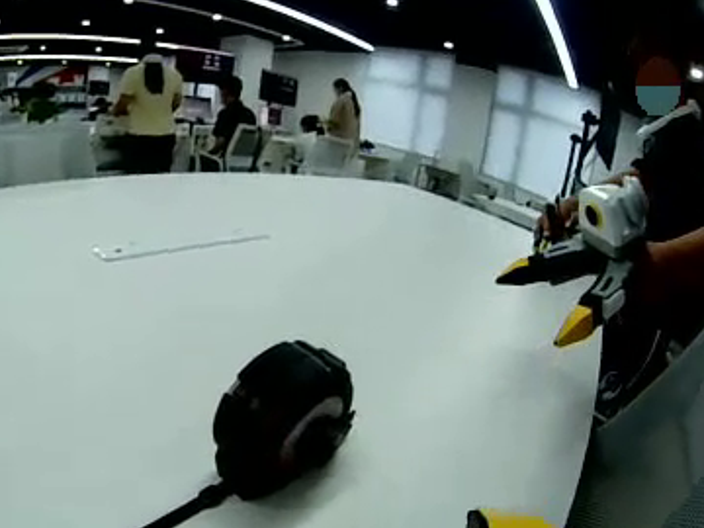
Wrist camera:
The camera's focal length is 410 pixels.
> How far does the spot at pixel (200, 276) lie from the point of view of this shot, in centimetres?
49.3 centimetres.
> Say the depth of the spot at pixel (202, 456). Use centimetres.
23.4 centimetres.
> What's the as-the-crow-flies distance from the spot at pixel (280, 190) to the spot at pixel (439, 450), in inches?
38.1 inches.
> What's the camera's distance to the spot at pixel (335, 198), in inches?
47.9 inches.
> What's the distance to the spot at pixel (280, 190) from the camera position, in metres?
1.160 metres.
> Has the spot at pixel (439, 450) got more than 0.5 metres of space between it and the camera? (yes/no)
No.
